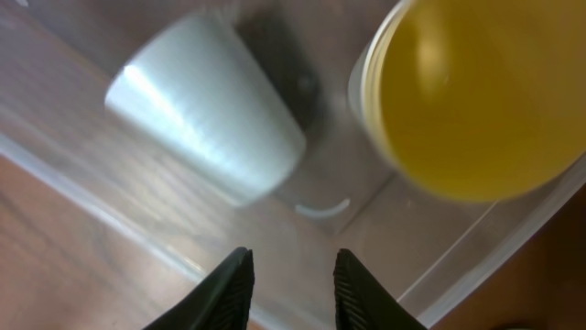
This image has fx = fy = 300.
Along the gripper's pointing direction, the pale grey cup lies ahead of the fingertips by 6.1 cm.
The left/right displacement of the pale grey cup relative to the tool tip is 4.4 cm to the left.
For the jaws to point directly at the pale grey cup, the camera frame direction is up.
